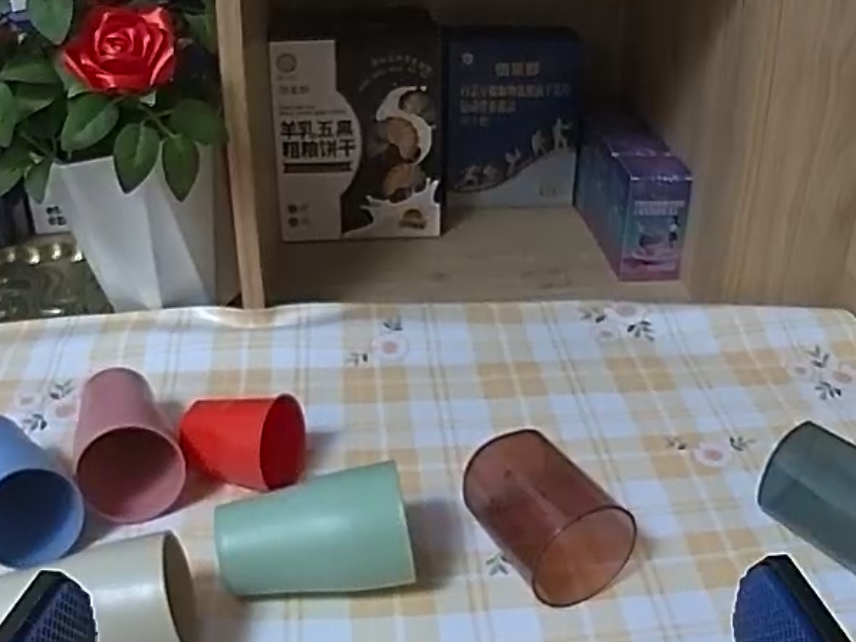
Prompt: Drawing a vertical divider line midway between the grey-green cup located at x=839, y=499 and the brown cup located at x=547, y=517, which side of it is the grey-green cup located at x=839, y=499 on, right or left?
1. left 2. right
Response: 2

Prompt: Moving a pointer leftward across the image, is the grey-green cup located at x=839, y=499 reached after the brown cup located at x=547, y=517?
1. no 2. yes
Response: 1

